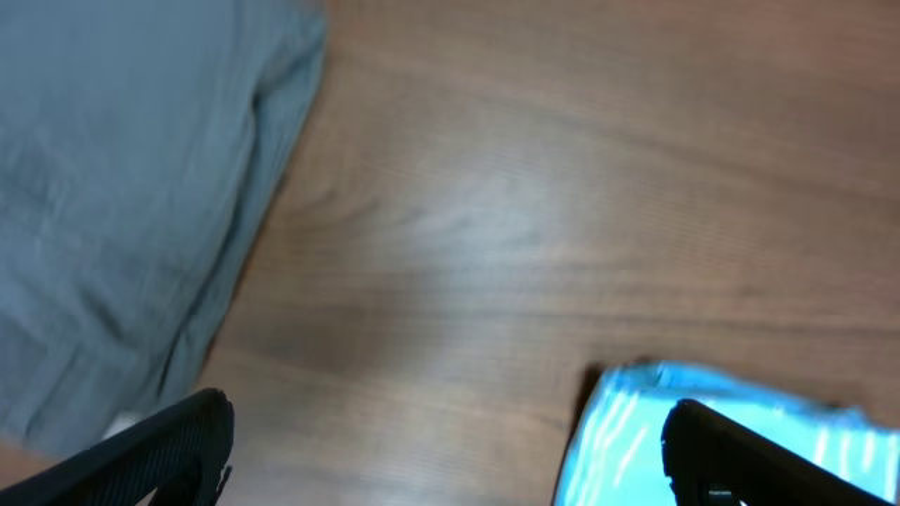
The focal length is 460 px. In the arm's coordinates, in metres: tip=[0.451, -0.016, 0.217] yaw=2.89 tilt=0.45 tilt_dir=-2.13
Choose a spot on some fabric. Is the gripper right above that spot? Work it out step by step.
Fabric: at (158, 89)
Going straight down, the gripper lands at: (403, 292)
Offset right in the image ≈ -0.117 m
Offset up in the image ≈ 0.104 m
Image right, in the arm's axes = (cos(yaw), sin(yaw)) = (cos(2.89), sin(2.89)) = (-0.969, 0.249)
Image up, in the arm's axes = (-sin(yaw), cos(yaw)) = (-0.249, -0.969)
Move = offset right × image right + offset up × image up = -0.117 × (-0.969, 0.249) + 0.104 × (-0.249, -0.969) = (0.087, -0.130) m
Target = tip + move = (0.451, -0.016) + (0.087, -0.130) = (0.538, -0.146) m
Length of the move = √(0.087² + (-0.130)²) = 0.156 m
Lined up (within 0.02 m)? 0.156 ≥ 0.02, so no
